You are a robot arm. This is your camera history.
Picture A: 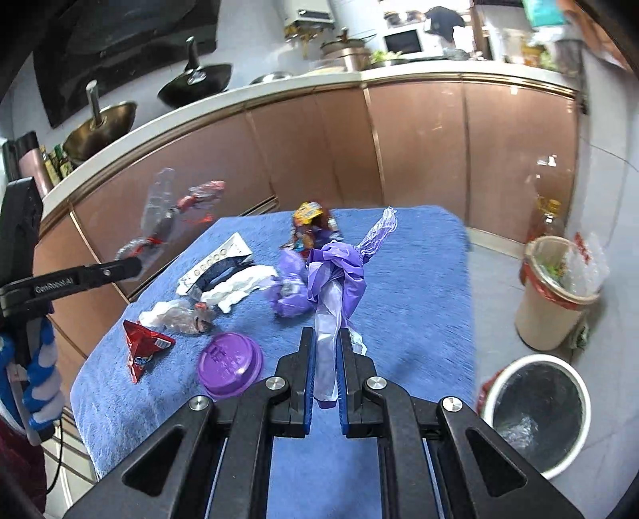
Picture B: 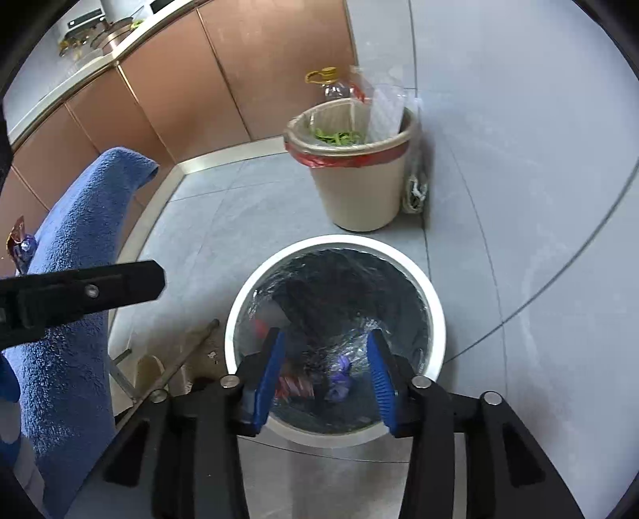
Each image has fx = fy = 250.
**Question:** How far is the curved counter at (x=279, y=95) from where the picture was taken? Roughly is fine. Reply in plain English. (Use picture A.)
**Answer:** Somewhere near 0.64 m.

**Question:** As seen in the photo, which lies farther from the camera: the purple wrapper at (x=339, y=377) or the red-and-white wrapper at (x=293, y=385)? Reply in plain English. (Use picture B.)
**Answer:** My answer is the purple wrapper.

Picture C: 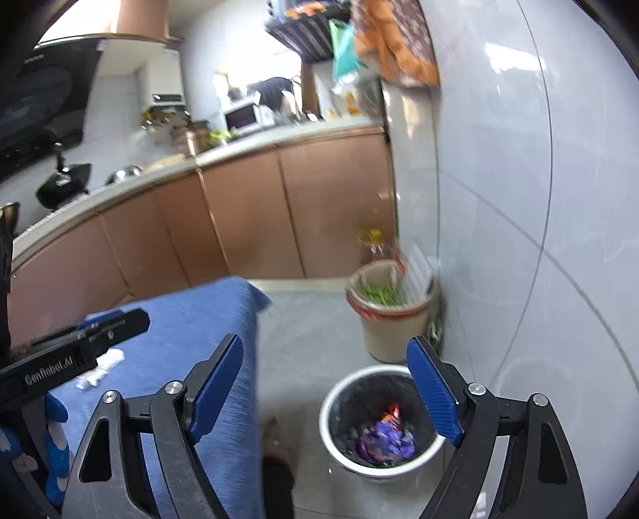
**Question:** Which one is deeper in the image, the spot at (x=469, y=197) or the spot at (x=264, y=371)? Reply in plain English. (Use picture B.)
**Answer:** Farther: the spot at (x=469, y=197)

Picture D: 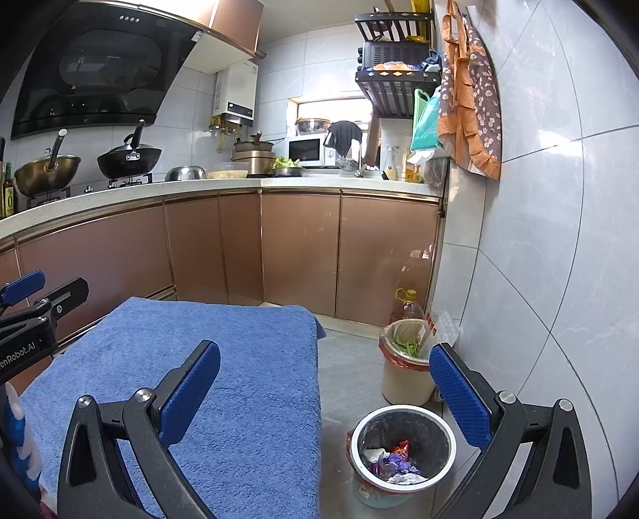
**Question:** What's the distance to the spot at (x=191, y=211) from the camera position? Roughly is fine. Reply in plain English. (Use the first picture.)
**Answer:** 0.21 m, roughly.

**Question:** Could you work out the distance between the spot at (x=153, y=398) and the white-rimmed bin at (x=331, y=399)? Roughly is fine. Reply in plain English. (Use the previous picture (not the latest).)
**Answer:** It comes to 0.45 m.

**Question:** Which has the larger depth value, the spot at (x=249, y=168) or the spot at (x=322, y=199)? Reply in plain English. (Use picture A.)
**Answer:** The spot at (x=322, y=199).

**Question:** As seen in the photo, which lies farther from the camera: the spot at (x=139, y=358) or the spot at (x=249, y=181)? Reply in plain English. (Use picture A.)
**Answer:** The spot at (x=249, y=181) lies farther out.

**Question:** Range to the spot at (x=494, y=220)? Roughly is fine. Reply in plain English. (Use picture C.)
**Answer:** 0.30 m or so.

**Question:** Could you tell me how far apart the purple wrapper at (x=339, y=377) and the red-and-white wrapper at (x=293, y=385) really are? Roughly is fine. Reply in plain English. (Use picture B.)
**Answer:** Just about 0.10 m.

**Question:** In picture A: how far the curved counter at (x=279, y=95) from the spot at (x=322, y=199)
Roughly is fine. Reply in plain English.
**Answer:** Somewhere around 0.43 m.

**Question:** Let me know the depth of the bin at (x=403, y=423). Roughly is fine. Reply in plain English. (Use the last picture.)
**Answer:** It's about 0.53 m away.

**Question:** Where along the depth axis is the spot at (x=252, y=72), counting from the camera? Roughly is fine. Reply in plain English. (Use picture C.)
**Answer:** Roughly 1.26 m.

